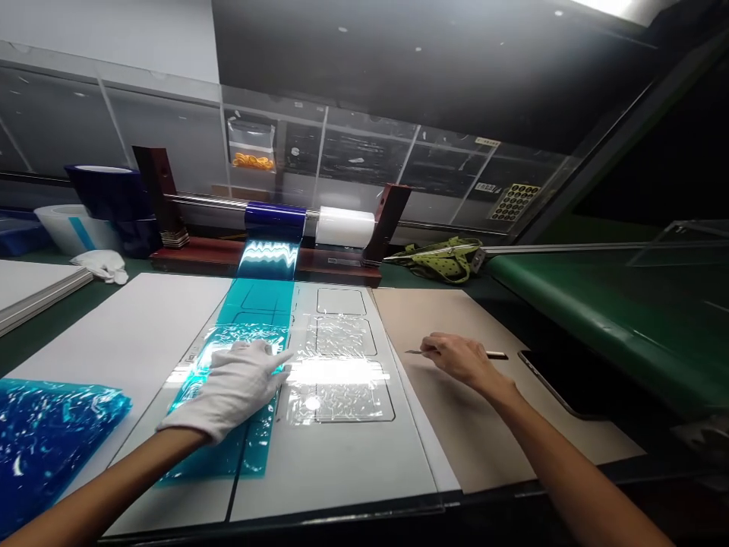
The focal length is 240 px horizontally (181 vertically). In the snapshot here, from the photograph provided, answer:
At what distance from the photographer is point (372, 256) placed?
626mm

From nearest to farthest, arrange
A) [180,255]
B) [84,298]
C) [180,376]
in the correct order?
1. [180,376]
2. [84,298]
3. [180,255]

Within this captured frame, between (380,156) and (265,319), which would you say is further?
(380,156)

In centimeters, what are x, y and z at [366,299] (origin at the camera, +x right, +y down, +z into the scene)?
(0.2, 8.6, 60.4)

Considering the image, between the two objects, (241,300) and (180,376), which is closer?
(180,376)

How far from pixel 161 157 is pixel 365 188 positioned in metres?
0.503

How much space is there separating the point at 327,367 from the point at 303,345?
0.217 ft

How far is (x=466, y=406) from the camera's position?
0.393 meters

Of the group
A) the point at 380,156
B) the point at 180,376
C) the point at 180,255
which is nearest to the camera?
the point at 180,376

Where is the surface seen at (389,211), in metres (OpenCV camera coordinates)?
(0.057, -0.195, 0.565)

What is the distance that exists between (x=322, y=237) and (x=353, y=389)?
408 millimetres

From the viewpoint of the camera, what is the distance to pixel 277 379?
1.020 feet

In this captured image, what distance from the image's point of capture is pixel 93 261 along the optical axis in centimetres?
48.7

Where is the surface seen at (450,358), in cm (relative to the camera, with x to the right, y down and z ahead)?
(12.3, 16.1, 35.2)

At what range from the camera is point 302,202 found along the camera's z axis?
66.1 centimetres

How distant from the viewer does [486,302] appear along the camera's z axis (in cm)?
71.6

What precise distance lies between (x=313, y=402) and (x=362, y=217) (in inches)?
19.07

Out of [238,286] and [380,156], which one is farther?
[380,156]

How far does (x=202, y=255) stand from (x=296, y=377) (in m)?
0.446

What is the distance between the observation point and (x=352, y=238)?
1.864ft

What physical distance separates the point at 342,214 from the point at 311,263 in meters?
0.169

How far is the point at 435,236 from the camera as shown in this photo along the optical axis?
87.5cm

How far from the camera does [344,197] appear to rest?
0.731 metres
